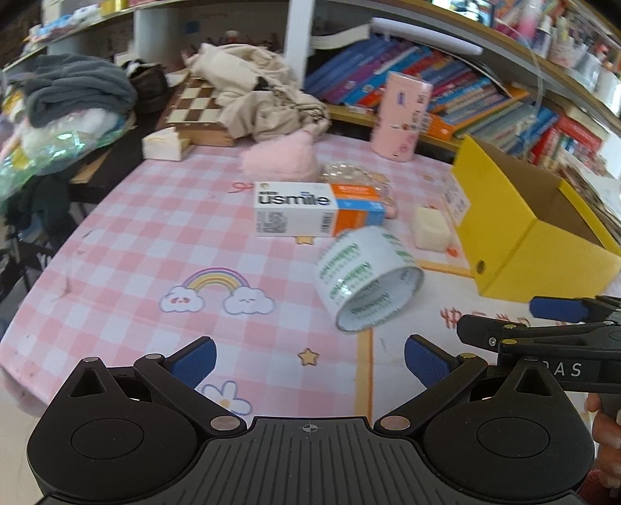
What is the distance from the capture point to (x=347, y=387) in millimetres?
214

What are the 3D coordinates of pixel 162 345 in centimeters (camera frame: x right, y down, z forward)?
(-12.5, 6.4, 21.4)

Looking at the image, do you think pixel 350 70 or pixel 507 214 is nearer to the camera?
pixel 507 214

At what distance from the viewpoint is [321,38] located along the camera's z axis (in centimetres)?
44.0

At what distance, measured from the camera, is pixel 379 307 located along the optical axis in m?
0.26

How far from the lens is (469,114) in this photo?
53.8 centimetres

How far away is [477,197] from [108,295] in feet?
1.46

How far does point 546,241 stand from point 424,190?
0.25 m

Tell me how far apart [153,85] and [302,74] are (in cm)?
28.9

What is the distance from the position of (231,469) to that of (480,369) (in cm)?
8.0

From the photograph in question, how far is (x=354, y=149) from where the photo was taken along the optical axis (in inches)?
20.25

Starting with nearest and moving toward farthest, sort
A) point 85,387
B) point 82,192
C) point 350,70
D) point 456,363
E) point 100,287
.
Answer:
point 85,387, point 456,363, point 100,287, point 82,192, point 350,70

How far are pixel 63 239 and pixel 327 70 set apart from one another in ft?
1.97

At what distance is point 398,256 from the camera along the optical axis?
0.665 ft

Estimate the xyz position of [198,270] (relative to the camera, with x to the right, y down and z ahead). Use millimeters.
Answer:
(-113, 2, 273)

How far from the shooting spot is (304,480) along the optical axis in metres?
0.04

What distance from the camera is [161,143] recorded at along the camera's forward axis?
39.5 centimetres

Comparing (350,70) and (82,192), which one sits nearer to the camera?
(82,192)

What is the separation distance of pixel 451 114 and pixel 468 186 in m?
0.34

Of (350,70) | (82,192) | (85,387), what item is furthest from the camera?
(350,70)

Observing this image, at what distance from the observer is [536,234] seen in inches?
8.76

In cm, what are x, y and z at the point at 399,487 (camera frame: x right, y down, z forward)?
(1.6, 4.0, 4.0)

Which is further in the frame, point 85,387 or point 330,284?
point 330,284
